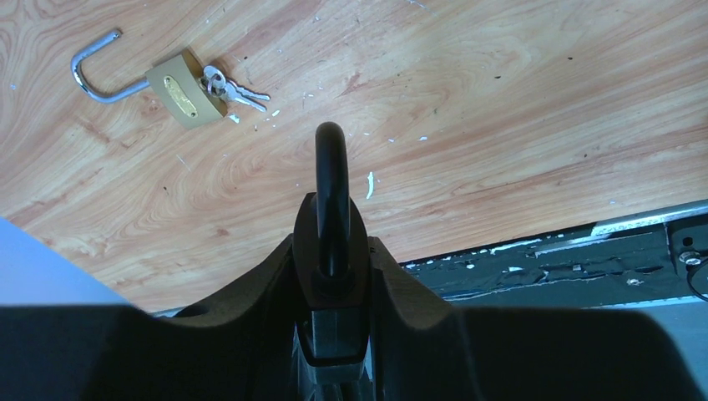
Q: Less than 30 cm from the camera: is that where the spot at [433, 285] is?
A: No
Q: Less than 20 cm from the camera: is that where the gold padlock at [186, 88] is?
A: No
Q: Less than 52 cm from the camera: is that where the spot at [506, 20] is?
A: Yes
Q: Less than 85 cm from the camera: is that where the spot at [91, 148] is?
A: Yes
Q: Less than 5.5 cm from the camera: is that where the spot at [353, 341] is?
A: No
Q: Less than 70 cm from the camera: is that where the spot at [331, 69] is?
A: Yes
